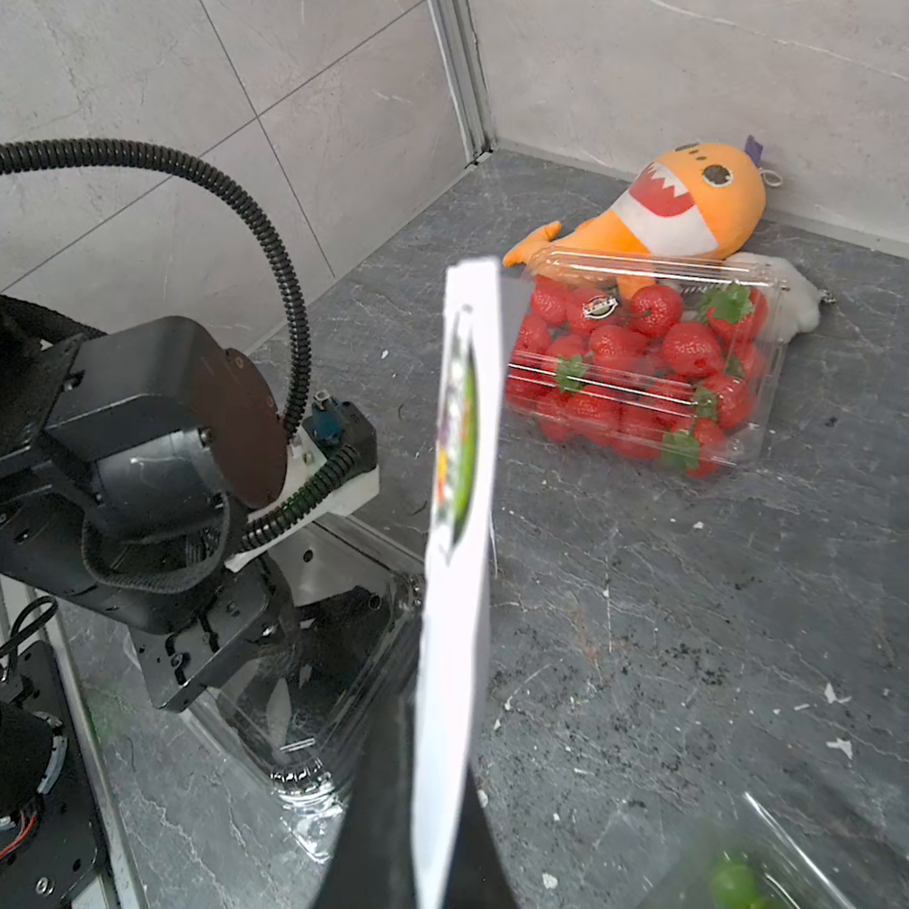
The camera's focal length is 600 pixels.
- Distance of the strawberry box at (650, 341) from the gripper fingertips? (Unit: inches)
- 16.0 inches
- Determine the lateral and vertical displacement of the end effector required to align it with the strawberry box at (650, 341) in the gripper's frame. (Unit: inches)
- right by 6.6 inches, down by 3.6 inches
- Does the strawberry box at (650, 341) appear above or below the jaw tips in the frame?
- above
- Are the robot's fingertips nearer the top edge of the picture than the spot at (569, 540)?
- no
